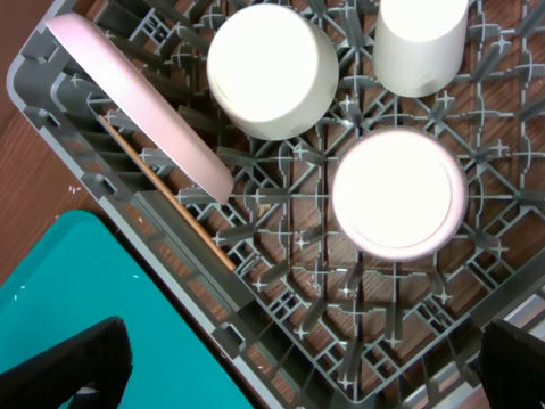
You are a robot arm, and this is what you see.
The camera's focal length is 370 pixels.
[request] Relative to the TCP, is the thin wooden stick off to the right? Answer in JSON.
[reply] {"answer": false}
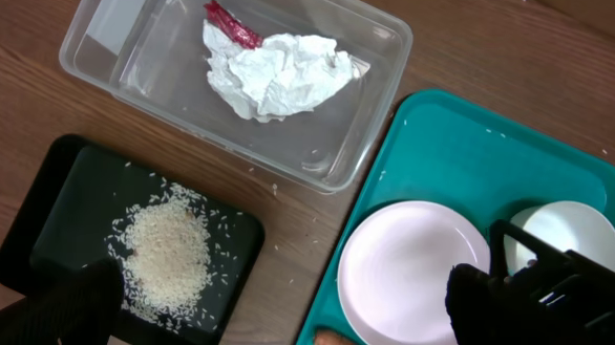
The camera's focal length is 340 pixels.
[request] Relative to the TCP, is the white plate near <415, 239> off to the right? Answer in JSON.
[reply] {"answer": true}
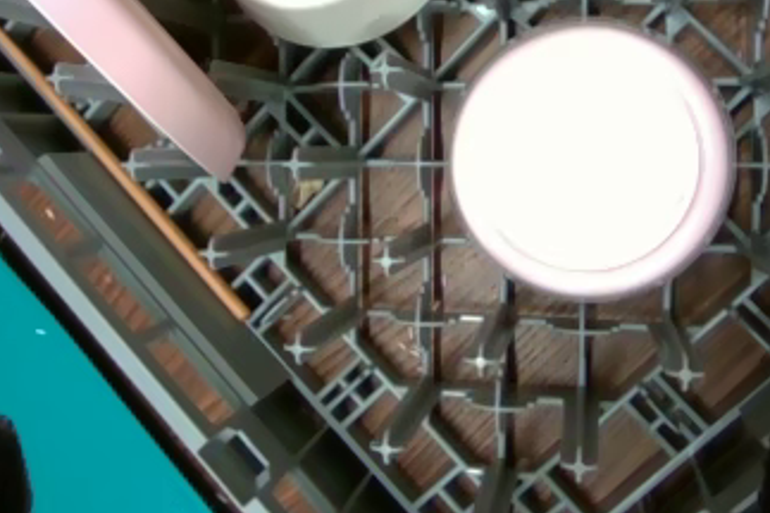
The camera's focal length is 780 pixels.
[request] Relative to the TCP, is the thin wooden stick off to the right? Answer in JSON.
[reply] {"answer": false}
